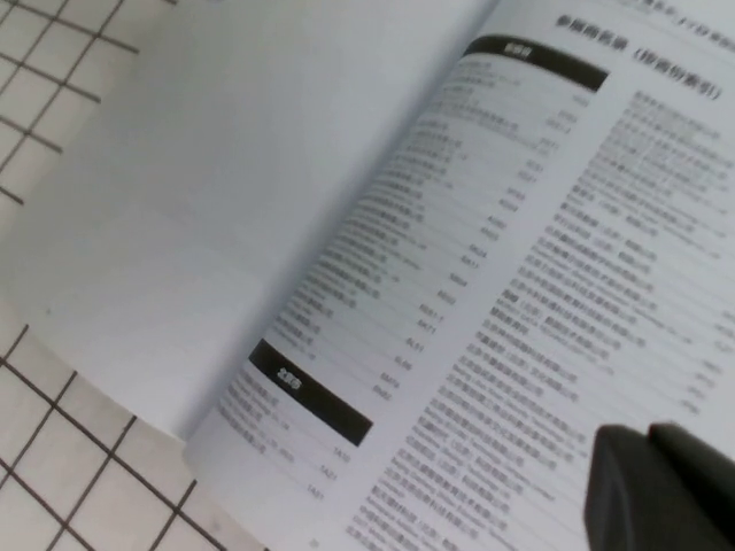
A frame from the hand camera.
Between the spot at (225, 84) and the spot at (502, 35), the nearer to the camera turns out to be the spot at (502, 35).
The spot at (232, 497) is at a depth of 305 mm.
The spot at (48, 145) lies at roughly 465 mm from the camera.
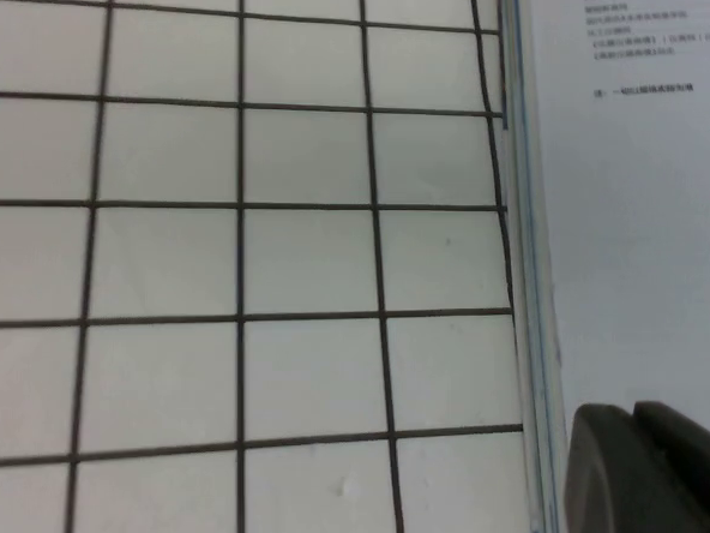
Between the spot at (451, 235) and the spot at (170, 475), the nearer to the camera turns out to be the spot at (170, 475).
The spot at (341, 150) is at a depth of 308 mm.
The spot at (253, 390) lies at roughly 259 mm from the camera.
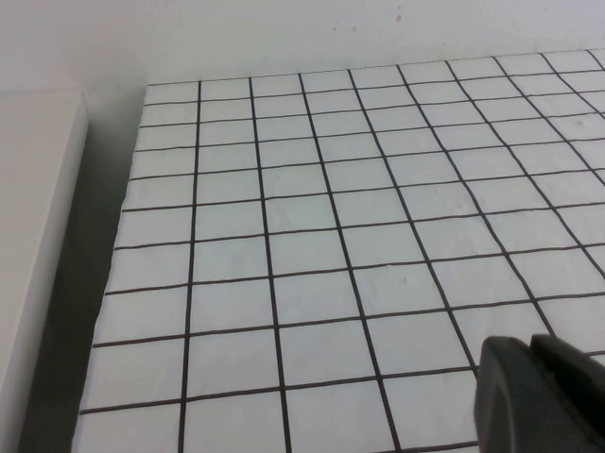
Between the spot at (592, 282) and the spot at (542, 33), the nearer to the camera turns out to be the spot at (592, 282).
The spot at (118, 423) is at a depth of 288 mm.
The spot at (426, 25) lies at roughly 602 mm from the camera.
